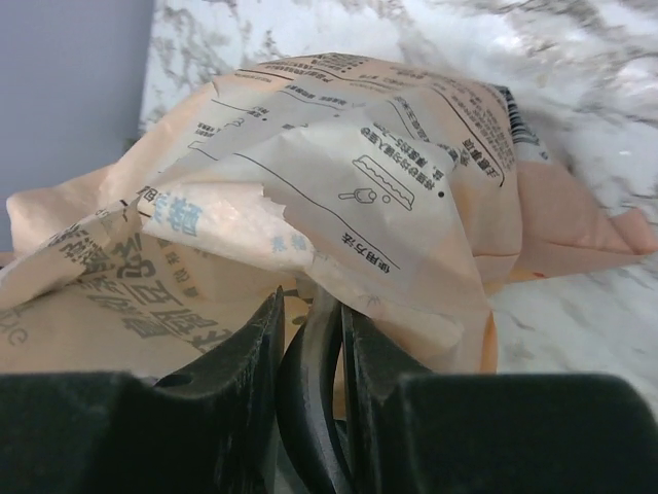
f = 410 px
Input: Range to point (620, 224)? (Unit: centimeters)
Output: 19.2 centimetres
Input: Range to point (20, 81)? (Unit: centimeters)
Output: 50.0 centimetres
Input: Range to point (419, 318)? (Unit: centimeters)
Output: 11.8 centimetres
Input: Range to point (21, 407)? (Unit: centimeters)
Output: 3.3 centimetres
